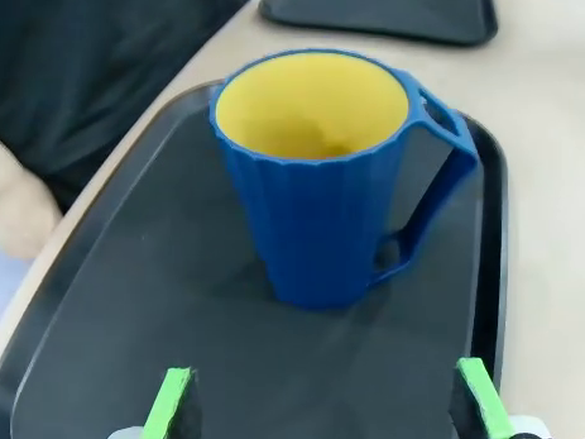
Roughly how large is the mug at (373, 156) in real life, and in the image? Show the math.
Physical size ≈ 10.3 cm
Edge pixels: (242, 204), (464, 123)
Size in pixels = √((464 − 242)² + (204 − 123)²) = 236 px
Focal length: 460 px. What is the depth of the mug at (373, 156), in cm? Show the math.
Distance = focal length × physical size / size in pixels = 460 × 10.3 / 236 = 20.1 cm
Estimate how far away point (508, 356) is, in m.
0.229
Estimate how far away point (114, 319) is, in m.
0.242
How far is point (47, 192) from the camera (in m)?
0.378
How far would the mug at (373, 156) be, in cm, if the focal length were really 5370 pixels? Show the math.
Distance = focal length × physical size / size in pixels = 5370 × 10.3 / 236 = 234.4 cm
